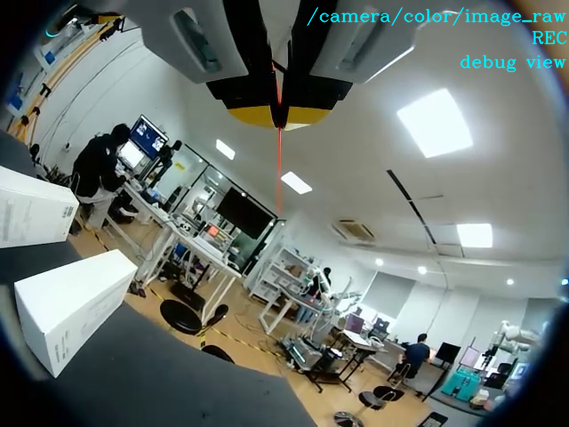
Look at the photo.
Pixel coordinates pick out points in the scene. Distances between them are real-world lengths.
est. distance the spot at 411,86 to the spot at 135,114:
397 centimetres
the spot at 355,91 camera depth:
142 centimetres
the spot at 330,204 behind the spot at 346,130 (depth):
184 centimetres
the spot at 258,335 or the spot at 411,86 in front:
The spot at 411,86
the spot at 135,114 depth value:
231 centimetres
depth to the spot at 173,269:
227 centimetres
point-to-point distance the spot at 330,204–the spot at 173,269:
312 centimetres
